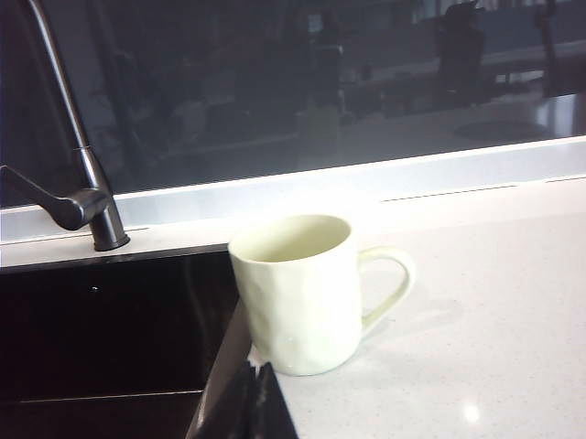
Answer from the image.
**Question:** Locate the mug and estimate the distance from the camera (cm).
**Answer:** [298, 292], 25.8 cm

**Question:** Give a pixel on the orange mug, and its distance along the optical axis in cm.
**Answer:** No orange mug in view.

